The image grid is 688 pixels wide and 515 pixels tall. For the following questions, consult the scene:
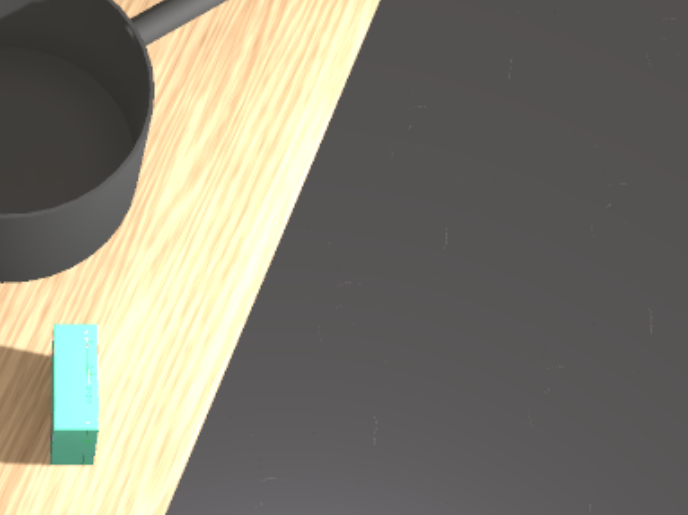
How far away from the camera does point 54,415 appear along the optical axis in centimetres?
120.9

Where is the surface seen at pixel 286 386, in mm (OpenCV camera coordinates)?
(-68, 154, 2238)

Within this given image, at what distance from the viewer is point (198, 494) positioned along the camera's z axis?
2.17 m

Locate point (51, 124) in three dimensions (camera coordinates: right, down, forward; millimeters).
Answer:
(-215, -98, 1375)

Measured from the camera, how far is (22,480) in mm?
1267

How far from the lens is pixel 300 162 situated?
4.596 feet

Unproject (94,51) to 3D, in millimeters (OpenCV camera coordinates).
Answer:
(-182, -151, 1365)

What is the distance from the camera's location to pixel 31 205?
4.415 ft

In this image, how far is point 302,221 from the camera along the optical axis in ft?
7.65

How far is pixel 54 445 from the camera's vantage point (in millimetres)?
1236

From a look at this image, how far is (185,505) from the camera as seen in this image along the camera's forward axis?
2.16 m

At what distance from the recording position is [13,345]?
1304mm
